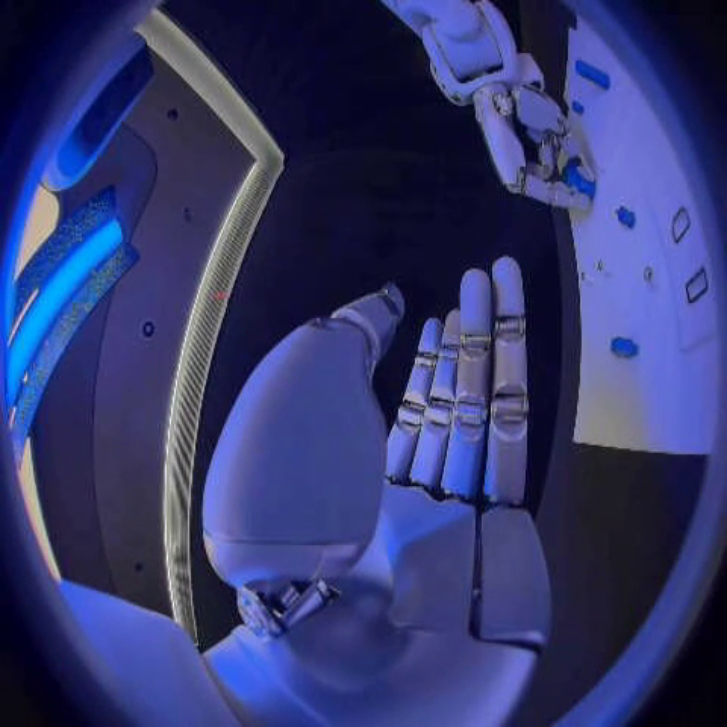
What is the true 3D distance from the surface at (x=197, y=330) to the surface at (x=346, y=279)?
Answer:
1.098 m
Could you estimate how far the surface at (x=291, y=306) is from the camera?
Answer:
0.953 m
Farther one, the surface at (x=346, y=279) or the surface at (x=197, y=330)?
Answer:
the surface at (x=197, y=330)
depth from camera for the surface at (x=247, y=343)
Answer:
1.053 m
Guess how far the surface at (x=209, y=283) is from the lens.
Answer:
1.164 m
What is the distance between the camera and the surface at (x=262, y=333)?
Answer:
1.011 m
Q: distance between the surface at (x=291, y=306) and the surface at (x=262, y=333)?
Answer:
0.219 m
